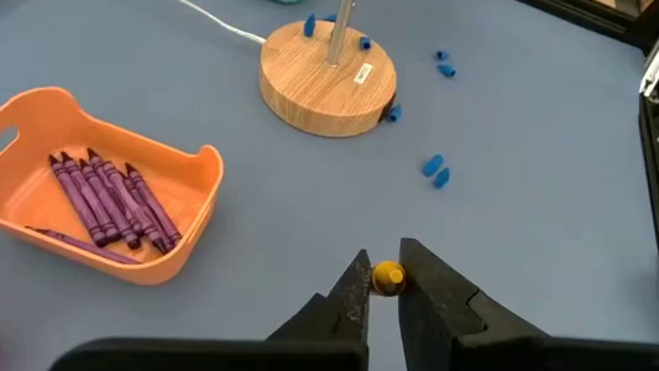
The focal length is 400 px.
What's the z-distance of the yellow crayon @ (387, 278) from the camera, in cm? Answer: 9.0 cm
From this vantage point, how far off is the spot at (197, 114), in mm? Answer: 374 mm
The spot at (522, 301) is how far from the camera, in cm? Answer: 33.8 cm
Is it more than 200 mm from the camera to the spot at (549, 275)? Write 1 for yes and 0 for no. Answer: 1
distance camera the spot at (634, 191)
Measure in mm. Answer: 444 mm
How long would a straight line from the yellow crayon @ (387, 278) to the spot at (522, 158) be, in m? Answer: 0.399 m
